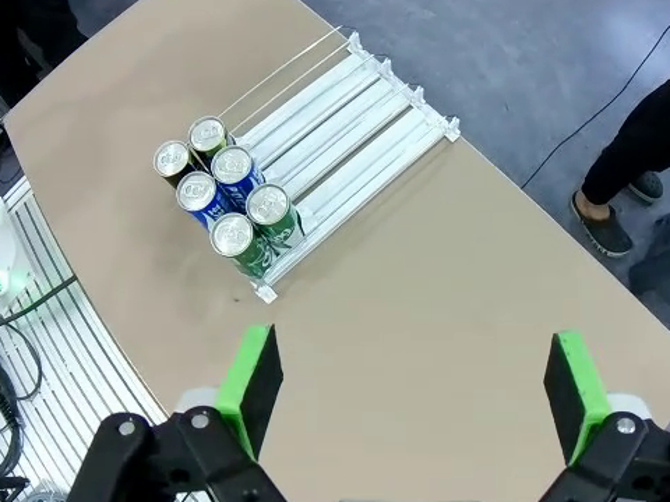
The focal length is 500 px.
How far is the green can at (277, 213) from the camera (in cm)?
60.5
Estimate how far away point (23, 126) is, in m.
0.759
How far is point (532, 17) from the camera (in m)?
1.991
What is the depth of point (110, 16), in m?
1.922
